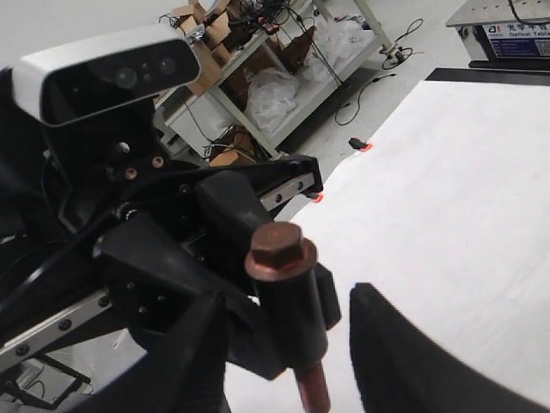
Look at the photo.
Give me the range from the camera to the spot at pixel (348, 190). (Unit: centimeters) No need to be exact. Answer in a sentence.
The distance between the lens and the spot at pixel (348, 190) is 68 cm.
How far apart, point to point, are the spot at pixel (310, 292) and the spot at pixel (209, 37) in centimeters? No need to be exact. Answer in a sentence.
The spot at pixel (310, 292) and the spot at pixel (209, 37) sit about 224 cm from each other.
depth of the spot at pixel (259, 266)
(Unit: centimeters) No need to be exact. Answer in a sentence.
The distance between the camera and the spot at pixel (259, 266) comes out to 11 cm.
